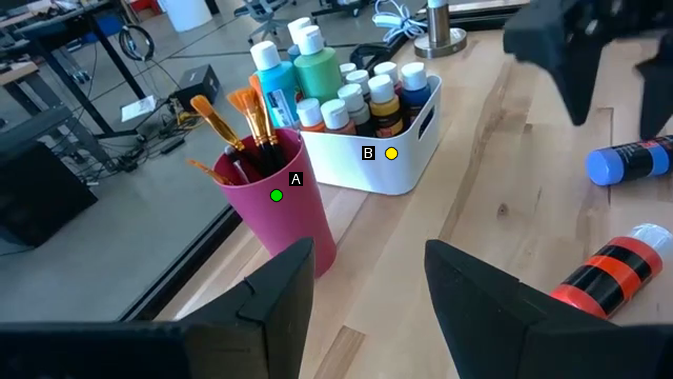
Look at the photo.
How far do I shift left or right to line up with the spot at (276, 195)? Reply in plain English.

Probably 57 millimeters left.

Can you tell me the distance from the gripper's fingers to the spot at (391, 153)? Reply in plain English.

roughly 207 millimeters

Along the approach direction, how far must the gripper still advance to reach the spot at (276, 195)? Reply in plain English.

That'd be 137 millimeters.

